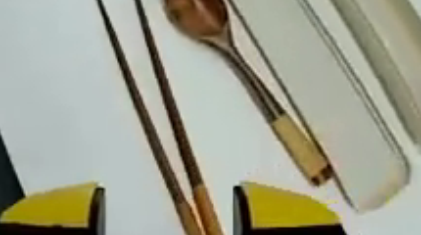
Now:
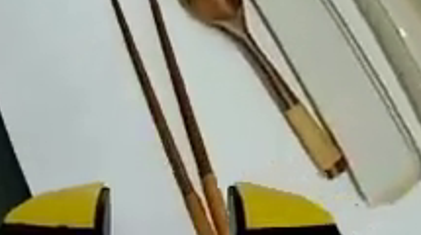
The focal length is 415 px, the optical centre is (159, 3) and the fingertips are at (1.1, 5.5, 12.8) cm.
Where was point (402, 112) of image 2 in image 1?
[386, 119]
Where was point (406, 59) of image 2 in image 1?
[389, 67]
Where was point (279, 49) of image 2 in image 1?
[264, 62]
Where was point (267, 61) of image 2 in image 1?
[253, 74]
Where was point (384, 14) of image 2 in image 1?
[367, 24]
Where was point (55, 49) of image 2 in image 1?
[49, 65]
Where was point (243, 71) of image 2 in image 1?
[230, 83]
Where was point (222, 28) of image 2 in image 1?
[209, 43]
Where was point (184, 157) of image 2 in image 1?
[174, 166]
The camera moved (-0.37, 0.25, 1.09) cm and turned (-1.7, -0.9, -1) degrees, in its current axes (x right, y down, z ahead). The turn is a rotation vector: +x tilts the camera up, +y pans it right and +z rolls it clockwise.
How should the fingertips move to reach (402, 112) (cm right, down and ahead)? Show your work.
Same point in image 1: (386, 119)
Lens distortion: too large to triangulate
Depth by eye ≈ 25.4 cm
Right of the camera ≈ 17.4 cm
Down from the camera ≈ 7.8 cm
From the fingertips = (right, down, depth) - fingertips = (17.4, 7.8, 25.4) - (1.1, 5.5, 12.8) = (16.3, 2.3, 12.6) cm
Would the fingertips close on that exact spot? no
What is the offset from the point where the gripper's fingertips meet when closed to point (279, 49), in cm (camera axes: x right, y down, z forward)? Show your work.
Same point in image 1: (264, 62)
Lens distortion: small
Without the rotation = (264, 62) rotated by (1.7, 0.9, 1) degrees = (270, 52)
Disparity in x = 270 - 279 = -9 px, too small to triangulate
Depth by eye ≈ 27.7 cm
Right of the camera ≈ 8.2 cm
Down from the camera ≈ 3.2 cm
From the fingertips = (right, down, depth) - fingertips = (8.2, 3.2, 27.7) - (1.1, 5.5, 12.8) = (7.1, -2.3, 14.9) cm
Would the fingertips close on that exact spot? no
